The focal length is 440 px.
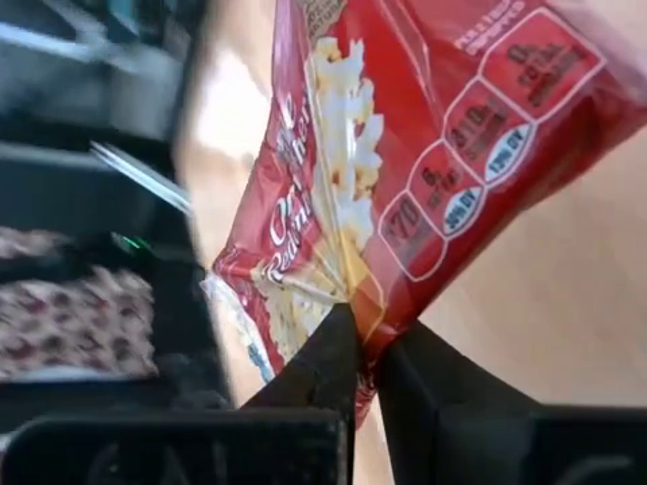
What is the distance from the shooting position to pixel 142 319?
7.868 feet

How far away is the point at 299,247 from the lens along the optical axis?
0.127 meters

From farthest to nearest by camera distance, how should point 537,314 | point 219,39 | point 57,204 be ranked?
point 57,204 > point 219,39 > point 537,314

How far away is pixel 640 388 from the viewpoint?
0.133 metres

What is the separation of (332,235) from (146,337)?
2480mm

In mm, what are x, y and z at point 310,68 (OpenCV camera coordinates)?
(-3, -42, 104)

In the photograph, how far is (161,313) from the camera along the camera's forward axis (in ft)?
8.171

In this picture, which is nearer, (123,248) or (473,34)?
(473,34)

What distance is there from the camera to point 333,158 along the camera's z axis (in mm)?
99

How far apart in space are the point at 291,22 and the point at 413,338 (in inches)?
3.19

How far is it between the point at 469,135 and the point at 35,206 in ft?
10.704

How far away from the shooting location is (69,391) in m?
1.967

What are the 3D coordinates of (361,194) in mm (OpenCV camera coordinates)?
(8, -10, 94)

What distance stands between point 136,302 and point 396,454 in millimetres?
2634

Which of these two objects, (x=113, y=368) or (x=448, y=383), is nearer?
(x=448, y=383)

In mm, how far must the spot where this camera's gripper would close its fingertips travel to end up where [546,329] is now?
90

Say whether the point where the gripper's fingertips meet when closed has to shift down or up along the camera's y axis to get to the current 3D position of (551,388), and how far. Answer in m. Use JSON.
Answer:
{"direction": "down", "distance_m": 0.033}

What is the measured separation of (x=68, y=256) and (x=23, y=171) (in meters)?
2.840

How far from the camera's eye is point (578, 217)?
0.498 feet

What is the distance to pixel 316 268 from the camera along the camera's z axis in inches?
4.68

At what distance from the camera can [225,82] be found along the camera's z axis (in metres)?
0.489

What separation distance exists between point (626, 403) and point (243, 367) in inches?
12.45

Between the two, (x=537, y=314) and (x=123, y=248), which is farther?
(x=123, y=248)

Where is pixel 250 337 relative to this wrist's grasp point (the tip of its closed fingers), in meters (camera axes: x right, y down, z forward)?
(-0.035, 0.015, 0.048)

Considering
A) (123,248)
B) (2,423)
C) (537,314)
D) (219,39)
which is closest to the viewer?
(537,314)

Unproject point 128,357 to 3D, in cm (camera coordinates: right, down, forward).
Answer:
(-100.4, 59.3, 220.6)

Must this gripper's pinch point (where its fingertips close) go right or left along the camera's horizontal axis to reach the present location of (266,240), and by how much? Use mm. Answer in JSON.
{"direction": "left", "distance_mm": 27}
